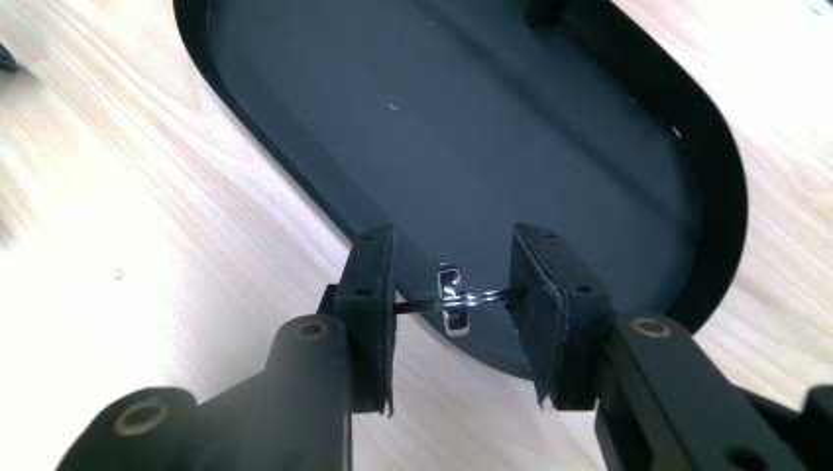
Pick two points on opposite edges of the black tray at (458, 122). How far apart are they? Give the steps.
Real span ≈ 23.6 cm
Opposite edges: (241, 119), (741, 175)
Span in the image = √((741 − 241)² + (175 − 119)²) = 503 px
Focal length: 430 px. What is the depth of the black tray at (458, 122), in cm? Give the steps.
Distance from the camera = focal length × real span / span in the image = 430 × 23.6 / 503 = 20.2 cm
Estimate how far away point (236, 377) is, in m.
0.205
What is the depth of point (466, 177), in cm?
21.3
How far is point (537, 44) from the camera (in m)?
0.218
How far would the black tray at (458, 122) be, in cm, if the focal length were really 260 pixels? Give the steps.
Distance from the camera = focal length × real span / span in the image = 260 × 23.6 / 503 = 12.2 cm
